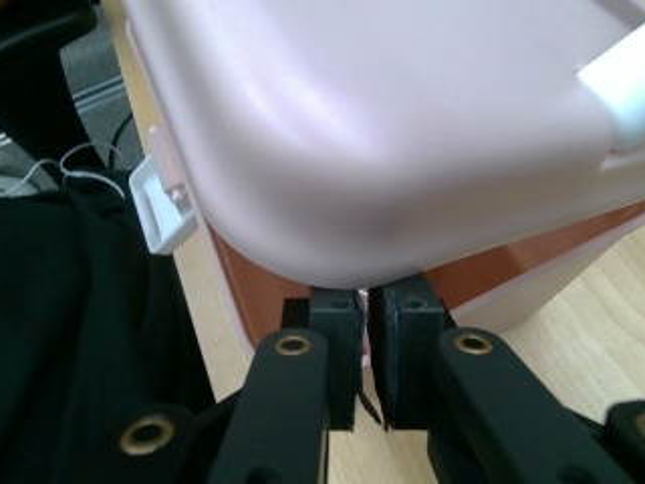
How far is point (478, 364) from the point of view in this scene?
0.064 meters

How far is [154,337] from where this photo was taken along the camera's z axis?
28.7 cm

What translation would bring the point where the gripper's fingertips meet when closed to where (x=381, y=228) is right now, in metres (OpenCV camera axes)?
(0.002, -0.009, -0.037)

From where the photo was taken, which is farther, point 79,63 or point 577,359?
point 79,63

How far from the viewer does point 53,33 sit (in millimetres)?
309

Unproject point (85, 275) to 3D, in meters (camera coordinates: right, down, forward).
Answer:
(-0.161, 0.023, 0.296)

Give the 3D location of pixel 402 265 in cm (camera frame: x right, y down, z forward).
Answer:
(1.5, 0.4, 8.5)

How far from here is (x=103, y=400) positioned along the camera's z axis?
26.1cm

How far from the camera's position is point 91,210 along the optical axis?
33.0 cm

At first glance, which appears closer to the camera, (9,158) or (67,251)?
(67,251)

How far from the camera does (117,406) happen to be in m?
0.260

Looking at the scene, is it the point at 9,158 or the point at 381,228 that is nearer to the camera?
the point at 381,228

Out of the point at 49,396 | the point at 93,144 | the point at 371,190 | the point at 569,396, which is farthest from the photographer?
the point at 93,144

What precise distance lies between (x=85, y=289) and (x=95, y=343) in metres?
0.039

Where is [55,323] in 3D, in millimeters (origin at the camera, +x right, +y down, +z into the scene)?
(-165, 50, 268)

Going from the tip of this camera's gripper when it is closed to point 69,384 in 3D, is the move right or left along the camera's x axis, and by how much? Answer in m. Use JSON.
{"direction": "left", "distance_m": 0.162}

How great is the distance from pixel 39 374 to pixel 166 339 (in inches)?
2.86

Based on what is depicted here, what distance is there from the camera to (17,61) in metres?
0.302

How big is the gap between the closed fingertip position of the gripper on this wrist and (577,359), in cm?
19.2

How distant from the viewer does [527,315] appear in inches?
9.45

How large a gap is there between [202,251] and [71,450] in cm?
13.8

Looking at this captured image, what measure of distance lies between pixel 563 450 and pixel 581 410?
0.724ft

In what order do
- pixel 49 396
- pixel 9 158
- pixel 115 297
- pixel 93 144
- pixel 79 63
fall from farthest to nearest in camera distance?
pixel 79 63, pixel 93 144, pixel 9 158, pixel 115 297, pixel 49 396

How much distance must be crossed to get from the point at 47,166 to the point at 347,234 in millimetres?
361

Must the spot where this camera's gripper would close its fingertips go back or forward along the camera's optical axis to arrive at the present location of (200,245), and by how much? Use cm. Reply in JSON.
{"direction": "forward", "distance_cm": 18.7}

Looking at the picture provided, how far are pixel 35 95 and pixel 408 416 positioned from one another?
14.47 inches

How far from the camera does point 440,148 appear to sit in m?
0.071
